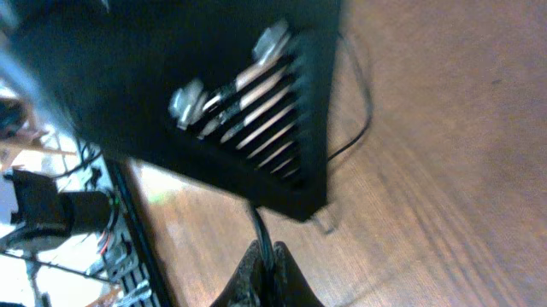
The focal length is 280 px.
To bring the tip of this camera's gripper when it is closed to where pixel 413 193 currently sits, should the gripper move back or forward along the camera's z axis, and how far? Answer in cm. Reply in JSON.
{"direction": "forward", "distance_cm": 17.2}

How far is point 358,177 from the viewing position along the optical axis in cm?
29.0

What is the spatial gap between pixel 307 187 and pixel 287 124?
24mm

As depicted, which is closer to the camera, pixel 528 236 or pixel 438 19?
pixel 528 236

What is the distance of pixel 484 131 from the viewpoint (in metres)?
0.25

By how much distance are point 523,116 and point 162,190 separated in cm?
42.1

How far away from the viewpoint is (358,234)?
285mm

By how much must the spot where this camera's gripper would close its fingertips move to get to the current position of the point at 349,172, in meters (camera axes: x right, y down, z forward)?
(0.083, -0.013, 0.200)

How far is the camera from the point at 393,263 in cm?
26.8

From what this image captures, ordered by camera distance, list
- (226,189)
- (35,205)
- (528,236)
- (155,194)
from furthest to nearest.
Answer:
(155,194) > (35,205) > (528,236) > (226,189)

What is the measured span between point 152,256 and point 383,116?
360mm

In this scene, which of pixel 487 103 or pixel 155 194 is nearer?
pixel 487 103

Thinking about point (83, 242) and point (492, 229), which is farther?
point (83, 242)

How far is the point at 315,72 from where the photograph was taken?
0.218 feet

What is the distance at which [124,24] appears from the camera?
4.5 cm

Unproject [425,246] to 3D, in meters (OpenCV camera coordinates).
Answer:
(0.145, 0.088, 0.258)

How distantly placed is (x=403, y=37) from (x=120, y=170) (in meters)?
0.44

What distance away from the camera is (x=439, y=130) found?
262 millimetres

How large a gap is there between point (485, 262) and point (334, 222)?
133 millimetres

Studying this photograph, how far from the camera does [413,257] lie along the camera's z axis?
26.2 cm

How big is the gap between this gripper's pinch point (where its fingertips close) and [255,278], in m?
0.03

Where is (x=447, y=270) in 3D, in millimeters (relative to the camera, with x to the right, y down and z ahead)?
(160, 107, 249)

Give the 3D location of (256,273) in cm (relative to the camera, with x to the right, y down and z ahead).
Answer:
(-0.4, 3.0, 6.9)

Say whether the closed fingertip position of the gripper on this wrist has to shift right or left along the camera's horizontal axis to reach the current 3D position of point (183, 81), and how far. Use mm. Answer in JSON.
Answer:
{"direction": "left", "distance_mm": 17}

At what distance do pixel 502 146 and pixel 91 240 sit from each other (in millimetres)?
525

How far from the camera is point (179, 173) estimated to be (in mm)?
63

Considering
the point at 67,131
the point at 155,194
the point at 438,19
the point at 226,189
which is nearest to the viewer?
the point at 67,131
